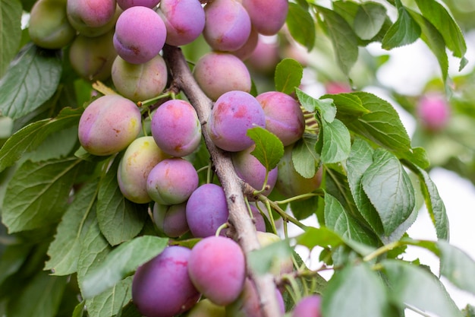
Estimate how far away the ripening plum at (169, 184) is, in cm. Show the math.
Edge pixels: (146, 182), (198, 181)
Physical span: about 3.4 cm
Span in pixels = sqrt((198 - 146)^2 + (182 - 181)^2) = 52 px
Focal length: about 990 px
Depth = focal length * physical span / span in pixels = 990 * 3.4 / 52 = 64.7 cm
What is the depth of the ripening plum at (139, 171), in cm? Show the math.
Edge pixels: (152, 137), (126, 198)
Physical span: about 4.5 cm
Span in pixels = sqrt((152 - 126)^2 + (198 - 137)^2) = 66 px
Depth = focal length * physical span / span in pixels = 990 * 4.5 / 66 = 67.5 cm
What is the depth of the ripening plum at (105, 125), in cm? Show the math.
Edge pixels: (78, 125), (141, 125)
Physical span: about 4.3 cm
Span in pixels = 141 - 78 = 63 px
Depth = focal length * physical span / span in pixels = 990 * 4.3 / 63 = 67.6 cm
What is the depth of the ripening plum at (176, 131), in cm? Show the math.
Edge pixels: (176, 99), (176, 156)
Physical span: about 3.8 cm
Span in pixels = 156 - 99 = 57 px
Depth = focal length * physical span / span in pixels = 990 * 3.8 / 57 = 66.0 cm
